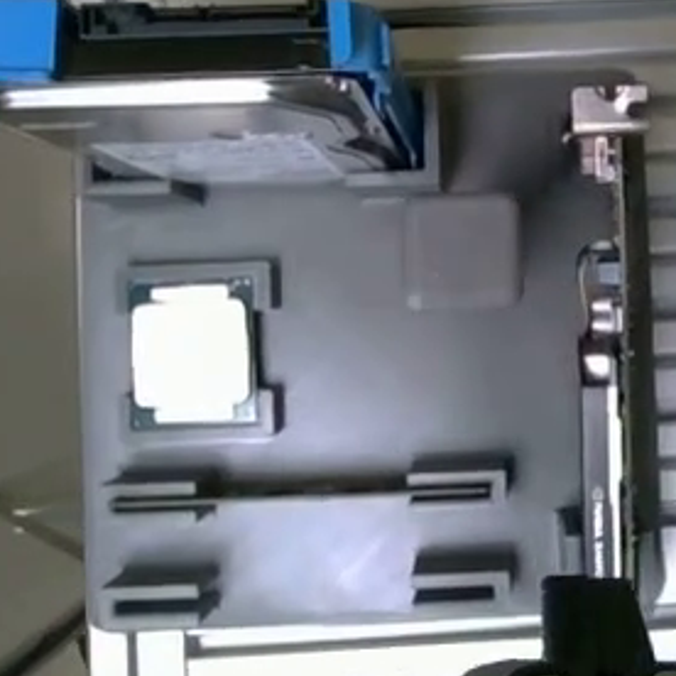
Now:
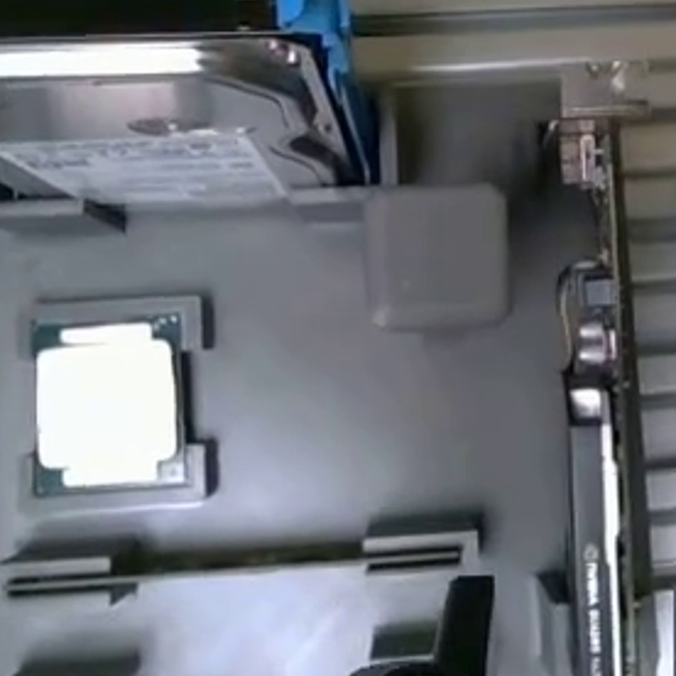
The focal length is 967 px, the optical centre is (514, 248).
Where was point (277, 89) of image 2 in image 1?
[332, 110]
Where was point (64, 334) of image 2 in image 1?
[155, 292]
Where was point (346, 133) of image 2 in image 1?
[393, 132]
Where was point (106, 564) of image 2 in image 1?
[191, 488]
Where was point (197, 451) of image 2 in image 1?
[266, 395]
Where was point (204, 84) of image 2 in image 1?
[271, 109]
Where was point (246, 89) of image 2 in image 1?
[306, 111]
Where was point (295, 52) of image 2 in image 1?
[346, 84]
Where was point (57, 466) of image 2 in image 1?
[149, 406]
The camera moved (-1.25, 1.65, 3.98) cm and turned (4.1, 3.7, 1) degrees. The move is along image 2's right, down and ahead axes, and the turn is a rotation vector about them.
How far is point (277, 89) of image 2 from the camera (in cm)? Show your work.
Same point in image 1: (332, 110)
Lens distortion: small
Corrected for the turn = (332, 110) rotated by (-4.1, -3.7, -1) degrees = (266, 182)
Parallax in y = 182 - 89 = 93 px
Pixels from centre = 182 - 248 = -66 px
Depth = (focal length * move down - pixels from centre * move ahead) / parallax = (967 * 1.65 - (-66) * 3.98) / 93 = (1595.55 - (-262.68)) / 93 = 1858.23 / 93 = 20.0 cm
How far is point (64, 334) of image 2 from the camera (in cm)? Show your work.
Same point in image 1: (155, 292)
Lens distortion: small
Corrected for the turn = (155, 292) rotated by (-4.1, -3.7, -1) degrees = (81, 371)
Parallax in y = 371 - 334 = 37 px
Pixels from centre = 371 - 248 = 123 px
Depth = (focal length * move down - pixels from centre * move ahead) / parallax = (967 * 1.65 - 123 * 3.98) / 37 = (1595.55 - 489.54) / 37 = 1106.01 / 37 = 29.9 cm
